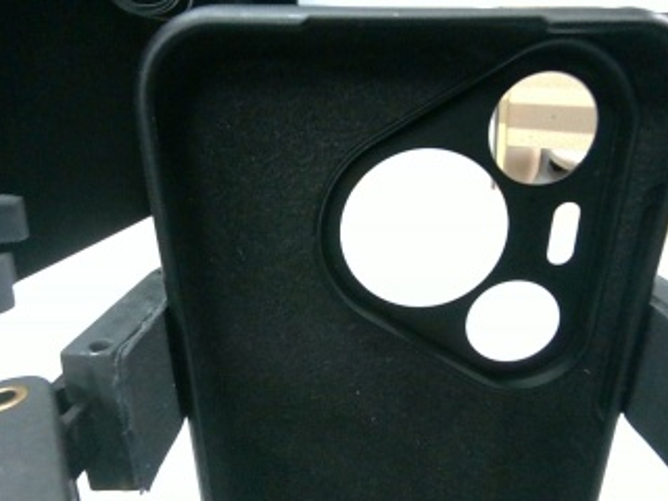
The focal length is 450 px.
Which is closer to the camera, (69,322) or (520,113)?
(69,322)

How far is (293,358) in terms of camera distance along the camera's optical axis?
8.1 cm

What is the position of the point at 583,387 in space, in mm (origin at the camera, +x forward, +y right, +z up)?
(79, 45, -25)

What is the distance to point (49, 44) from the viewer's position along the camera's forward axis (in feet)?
3.77

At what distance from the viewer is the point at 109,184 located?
1.34 m

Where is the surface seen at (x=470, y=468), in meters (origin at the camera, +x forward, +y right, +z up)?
(0.087, 0.027, -0.043)

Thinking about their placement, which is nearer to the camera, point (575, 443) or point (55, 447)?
point (55, 447)

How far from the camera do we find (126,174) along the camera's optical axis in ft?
4.52

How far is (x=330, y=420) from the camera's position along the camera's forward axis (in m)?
0.09

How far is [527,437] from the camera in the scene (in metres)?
0.08

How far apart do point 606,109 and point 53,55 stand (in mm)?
1400

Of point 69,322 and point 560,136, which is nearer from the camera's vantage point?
point 69,322

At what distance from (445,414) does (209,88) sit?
0.226 ft

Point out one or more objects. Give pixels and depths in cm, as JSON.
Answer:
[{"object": "phone case", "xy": [280, 366], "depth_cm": 8.1}]

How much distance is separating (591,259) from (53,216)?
1.40 m

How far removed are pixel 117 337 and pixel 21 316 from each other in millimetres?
373

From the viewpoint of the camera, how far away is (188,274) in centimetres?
7.6

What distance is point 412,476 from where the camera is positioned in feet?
0.29
